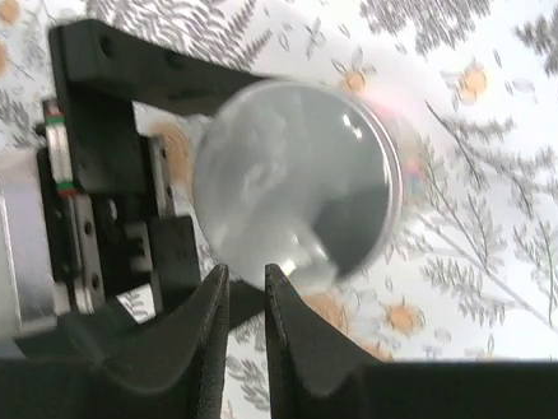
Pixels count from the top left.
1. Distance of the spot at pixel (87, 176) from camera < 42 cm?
Yes.
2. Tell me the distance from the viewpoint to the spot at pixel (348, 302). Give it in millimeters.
300 mm.
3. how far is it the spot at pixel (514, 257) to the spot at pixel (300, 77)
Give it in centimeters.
15.0 cm.
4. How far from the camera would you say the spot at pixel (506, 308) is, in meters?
0.267 m.
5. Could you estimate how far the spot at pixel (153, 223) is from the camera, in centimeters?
22.0 cm.
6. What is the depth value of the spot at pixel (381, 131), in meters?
0.182 m.
